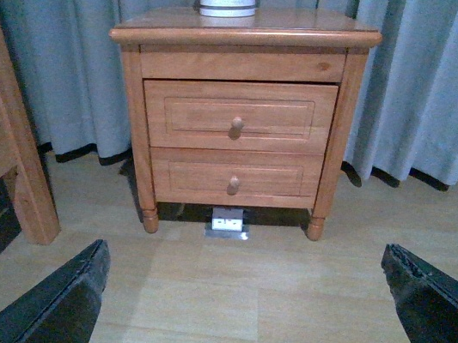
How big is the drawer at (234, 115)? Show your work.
Physical size ~ 35.3 cm
Endpoints: (146, 112), (331, 120)
Size in pixels = sqrt((331 - 146)**2 + (120 - 112)**2) = 185 px
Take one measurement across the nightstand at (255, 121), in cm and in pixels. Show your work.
Physical size ~ 41.9 cm
Endpoints: (130, 116), (349, 126)
Size in pixels = sqrt((349 - 130)**2 + (126 - 116)**2) = 219 px
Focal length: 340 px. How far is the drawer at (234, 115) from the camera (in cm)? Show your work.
Distance = focal length * physical size / size in pixels = 340 * 35.3 / 185 = 64.9 cm
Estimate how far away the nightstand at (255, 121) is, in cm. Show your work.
Distance = focal length * physical size / size in pixels = 340 * 41.9 / 219 = 65.1 cm
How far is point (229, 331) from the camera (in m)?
0.642
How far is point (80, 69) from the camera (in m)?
0.994
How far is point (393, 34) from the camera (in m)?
0.805
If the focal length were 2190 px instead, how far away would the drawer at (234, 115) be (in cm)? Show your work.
Distance = focal length * physical size / size in pixels = 2190 * 35.3 / 185 = 417.9 cm
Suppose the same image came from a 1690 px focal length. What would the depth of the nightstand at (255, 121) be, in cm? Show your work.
Distance = focal length * physical size / size in pixels = 1690 * 41.9 / 219 = 323.3 cm
